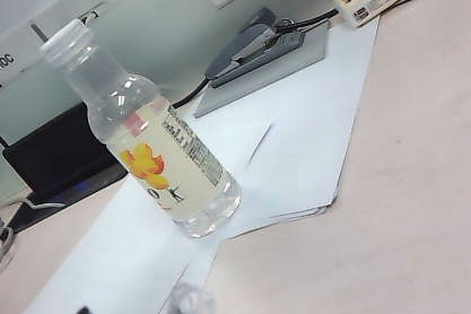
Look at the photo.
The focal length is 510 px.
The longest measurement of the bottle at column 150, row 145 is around 20.3 cm.
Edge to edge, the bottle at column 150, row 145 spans 6.0 cm.
